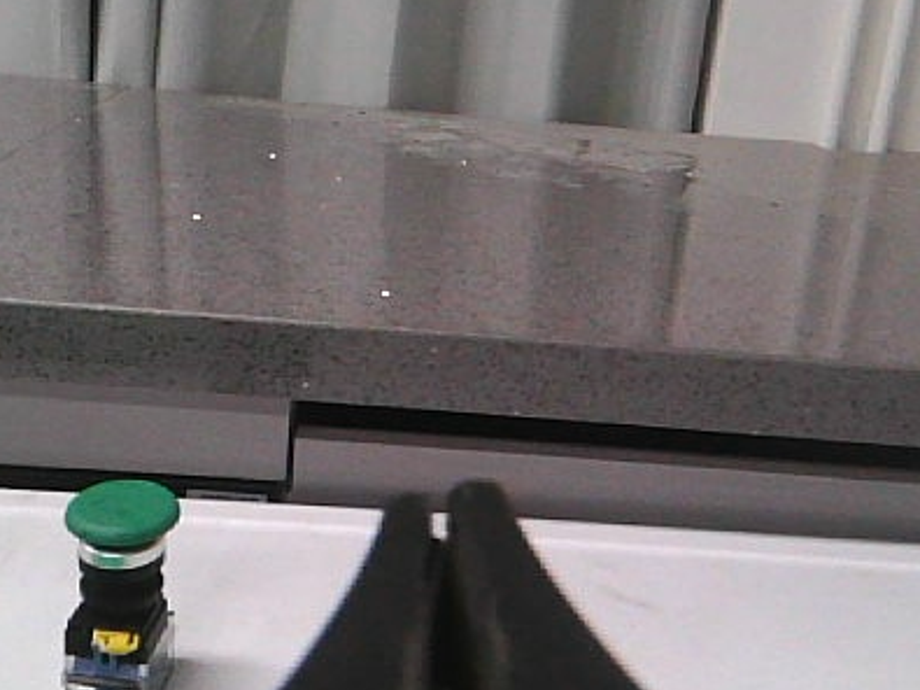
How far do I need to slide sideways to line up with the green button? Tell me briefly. Roughly 0.112 m to the left for the green button.
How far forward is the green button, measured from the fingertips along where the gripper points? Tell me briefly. It's 0.243 m.
